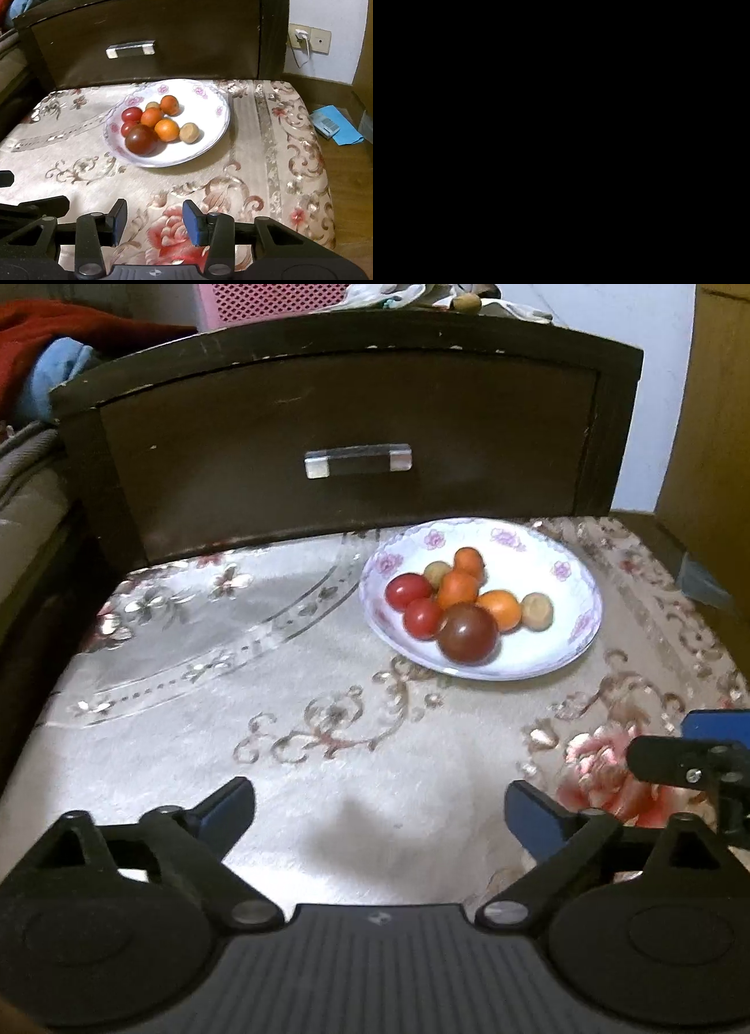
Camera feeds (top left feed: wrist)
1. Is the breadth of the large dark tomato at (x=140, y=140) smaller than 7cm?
yes
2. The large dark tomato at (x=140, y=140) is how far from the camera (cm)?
27.8cm
